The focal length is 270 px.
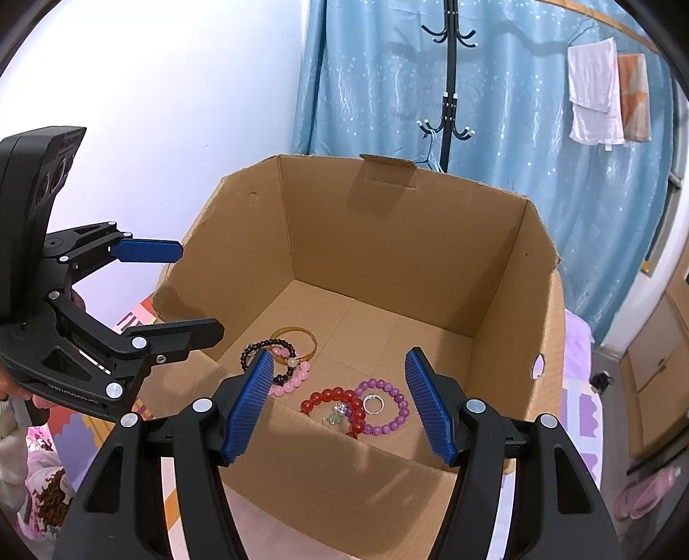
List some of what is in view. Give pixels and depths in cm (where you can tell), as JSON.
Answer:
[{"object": "purple bead bracelet", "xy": [396, 406]}, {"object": "red bead bracelet", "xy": [331, 395]}, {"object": "blue curtain", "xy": [518, 128], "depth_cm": 76.6}, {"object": "gold bangle", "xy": [301, 332]}, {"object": "black coat stand", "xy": [450, 85], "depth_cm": 65.2}, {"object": "open cardboard box", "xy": [388, 241], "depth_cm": 32.2}]

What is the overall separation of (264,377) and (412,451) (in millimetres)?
212

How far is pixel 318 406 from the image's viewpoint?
10.65 inches

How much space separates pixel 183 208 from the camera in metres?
0.849

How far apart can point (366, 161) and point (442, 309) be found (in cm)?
21.1

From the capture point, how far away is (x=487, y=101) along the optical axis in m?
0.774

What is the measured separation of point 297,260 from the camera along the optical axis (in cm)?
41.7

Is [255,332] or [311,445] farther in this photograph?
[255,332]

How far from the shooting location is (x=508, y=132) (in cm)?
78.6

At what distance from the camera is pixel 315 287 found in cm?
42.9

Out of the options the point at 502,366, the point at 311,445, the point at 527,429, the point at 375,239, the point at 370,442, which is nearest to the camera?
the point at 527,429

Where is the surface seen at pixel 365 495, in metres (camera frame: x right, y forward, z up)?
(0.014, 0.124, -0.131)

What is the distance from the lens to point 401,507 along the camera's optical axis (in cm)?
11.6

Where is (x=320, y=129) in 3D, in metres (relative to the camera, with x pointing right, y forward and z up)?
(-0.116, 1.166, 0.746)

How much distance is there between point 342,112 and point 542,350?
4.104 feet

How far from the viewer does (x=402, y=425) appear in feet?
0.820

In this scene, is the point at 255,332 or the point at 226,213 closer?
the point at 226,213

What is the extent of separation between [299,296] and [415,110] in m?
1.009
